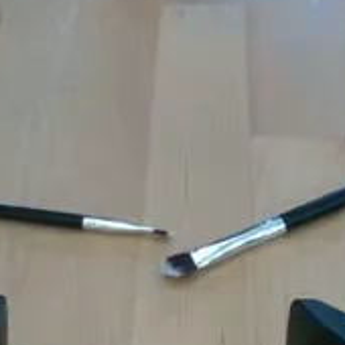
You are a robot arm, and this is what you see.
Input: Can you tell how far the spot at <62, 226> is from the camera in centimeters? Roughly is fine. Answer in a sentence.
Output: That's 28 centimetres.
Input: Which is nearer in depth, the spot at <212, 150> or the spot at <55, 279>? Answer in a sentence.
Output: Pretty sure it's the spot at <55, 279>.
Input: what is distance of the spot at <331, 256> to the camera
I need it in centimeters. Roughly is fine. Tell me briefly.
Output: Depth: 27 centimetres.
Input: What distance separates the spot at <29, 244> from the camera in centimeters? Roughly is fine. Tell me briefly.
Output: Depth: 28 centimetres.
